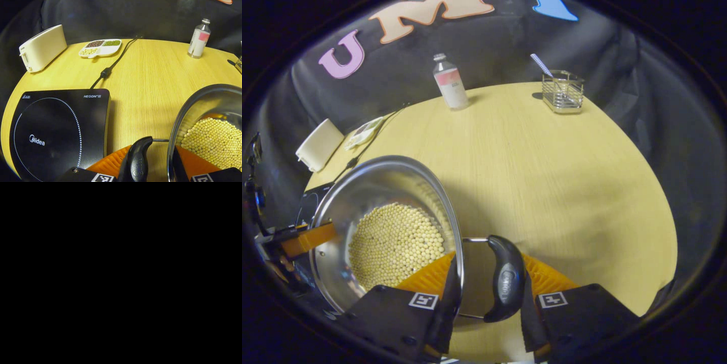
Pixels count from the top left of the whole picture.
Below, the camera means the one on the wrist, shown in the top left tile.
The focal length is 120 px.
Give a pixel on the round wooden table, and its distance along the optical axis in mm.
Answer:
[146, 86], 276 mm

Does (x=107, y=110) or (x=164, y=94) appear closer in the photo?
(x=107, y=110)

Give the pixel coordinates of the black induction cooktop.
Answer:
(56, 133)

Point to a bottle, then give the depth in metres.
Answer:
(199, 39), 0.298 metres

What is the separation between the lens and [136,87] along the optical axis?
27.6 cm

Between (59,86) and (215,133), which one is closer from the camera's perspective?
(215,133)

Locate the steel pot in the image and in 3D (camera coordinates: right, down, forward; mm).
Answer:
(229, 104), at (196, 25, 140)

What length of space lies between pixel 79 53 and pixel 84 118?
0.338 m

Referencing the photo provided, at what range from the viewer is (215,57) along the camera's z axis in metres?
0.365

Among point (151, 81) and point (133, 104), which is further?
point (151, 81)

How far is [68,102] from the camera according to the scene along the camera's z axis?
0.201m

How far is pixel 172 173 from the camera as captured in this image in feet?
0.244

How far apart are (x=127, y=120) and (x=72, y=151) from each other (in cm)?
12.3

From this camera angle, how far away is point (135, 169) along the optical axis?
0.268ft

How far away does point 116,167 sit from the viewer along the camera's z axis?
85 millimetres

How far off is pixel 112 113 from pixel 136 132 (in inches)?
2.53

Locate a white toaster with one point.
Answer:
[41,48]

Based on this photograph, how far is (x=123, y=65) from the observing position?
34.9 centimetres

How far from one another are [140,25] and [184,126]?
52.0cm

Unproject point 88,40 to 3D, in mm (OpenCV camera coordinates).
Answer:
(-201, -315, 577)

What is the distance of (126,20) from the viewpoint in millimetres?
455

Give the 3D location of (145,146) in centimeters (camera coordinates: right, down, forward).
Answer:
(2.4, 6.8, 10.9)
